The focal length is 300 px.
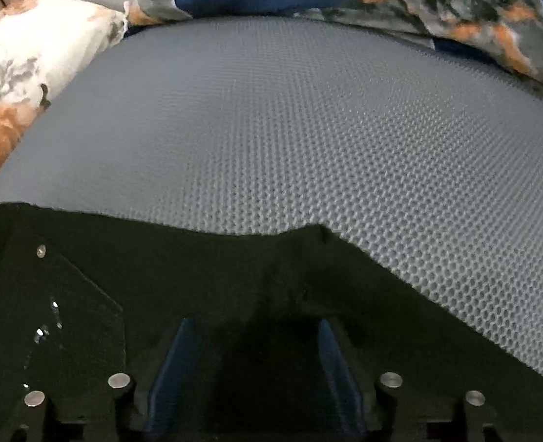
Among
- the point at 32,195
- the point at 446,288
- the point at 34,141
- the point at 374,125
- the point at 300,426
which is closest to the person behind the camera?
the point at 300,426

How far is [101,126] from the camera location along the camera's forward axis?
0.279 meters

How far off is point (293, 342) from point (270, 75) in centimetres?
23.1

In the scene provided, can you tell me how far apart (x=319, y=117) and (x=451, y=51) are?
0.188 metres

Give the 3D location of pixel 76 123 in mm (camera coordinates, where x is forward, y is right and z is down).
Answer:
(298, -233, -123)

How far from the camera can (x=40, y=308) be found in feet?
0.520

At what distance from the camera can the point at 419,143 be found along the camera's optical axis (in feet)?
0.644

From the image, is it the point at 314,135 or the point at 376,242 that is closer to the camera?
the point at 376,242

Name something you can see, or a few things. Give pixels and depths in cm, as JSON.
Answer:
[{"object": "button", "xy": [42, 250], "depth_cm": 17.6}, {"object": "grey bed", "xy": [304, 133], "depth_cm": 21.7}, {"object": "pants", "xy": [236, 299], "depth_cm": 14.1}]

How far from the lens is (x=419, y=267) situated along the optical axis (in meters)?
0.156

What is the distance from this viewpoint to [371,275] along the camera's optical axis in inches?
5.27

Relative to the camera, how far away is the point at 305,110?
22.8 cm

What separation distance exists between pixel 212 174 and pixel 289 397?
0.510 feet

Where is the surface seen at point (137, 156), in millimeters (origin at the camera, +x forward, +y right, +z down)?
(240, -115, -57)

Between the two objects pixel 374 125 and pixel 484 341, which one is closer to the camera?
pixel 484 341

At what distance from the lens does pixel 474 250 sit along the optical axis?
15.4cm

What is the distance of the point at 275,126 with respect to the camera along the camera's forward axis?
22.6 cm

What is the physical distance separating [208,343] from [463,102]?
268mm
